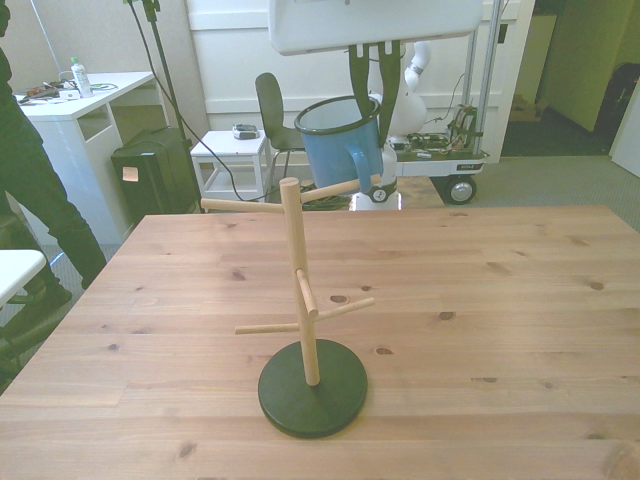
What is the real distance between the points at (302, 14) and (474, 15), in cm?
15.8
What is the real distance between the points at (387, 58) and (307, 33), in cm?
8.1
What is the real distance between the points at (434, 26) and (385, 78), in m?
0.061
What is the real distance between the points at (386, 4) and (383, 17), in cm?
1.1
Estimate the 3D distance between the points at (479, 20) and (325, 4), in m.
0.143
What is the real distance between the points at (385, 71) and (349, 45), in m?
0.043
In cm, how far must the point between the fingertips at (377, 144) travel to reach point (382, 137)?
1.4
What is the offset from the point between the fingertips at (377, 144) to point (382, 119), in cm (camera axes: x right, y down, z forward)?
0.2, -2.1, -1.9
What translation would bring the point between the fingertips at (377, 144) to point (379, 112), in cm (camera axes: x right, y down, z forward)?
-0.1, -2.7, -2.1
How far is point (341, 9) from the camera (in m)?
0.368
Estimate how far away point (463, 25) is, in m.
0.362
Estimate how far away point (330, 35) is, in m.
0.375
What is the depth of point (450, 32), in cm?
36.6
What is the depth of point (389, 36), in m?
0.371
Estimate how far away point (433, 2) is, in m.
0.358
